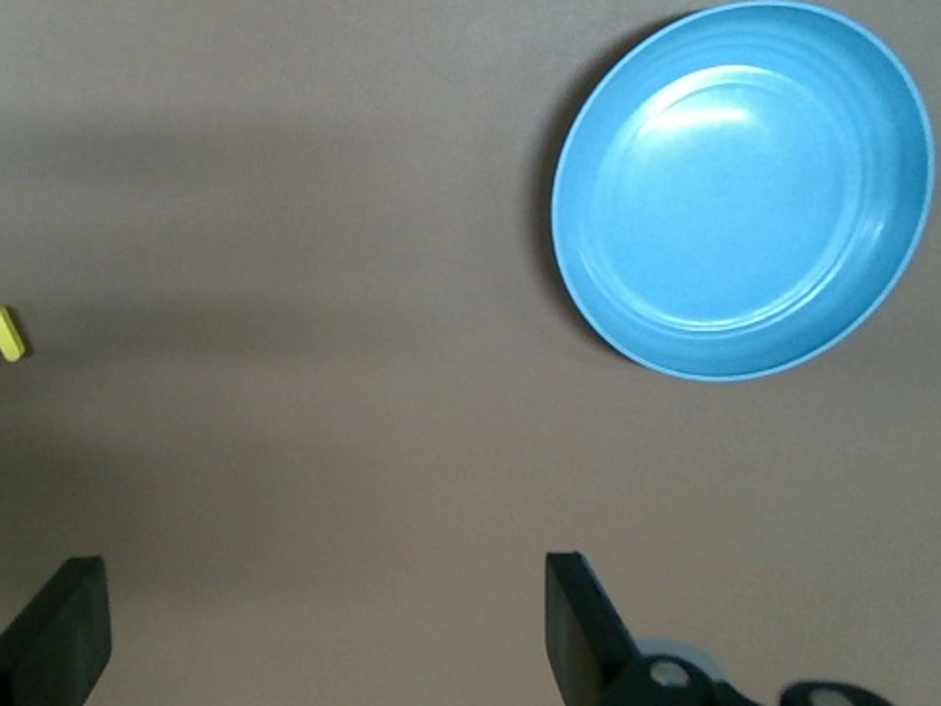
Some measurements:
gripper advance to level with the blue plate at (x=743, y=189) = 25 centimetres
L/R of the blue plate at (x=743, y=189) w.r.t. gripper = right
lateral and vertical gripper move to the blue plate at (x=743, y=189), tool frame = right by 21 centimetres, then up by 9 centimetres
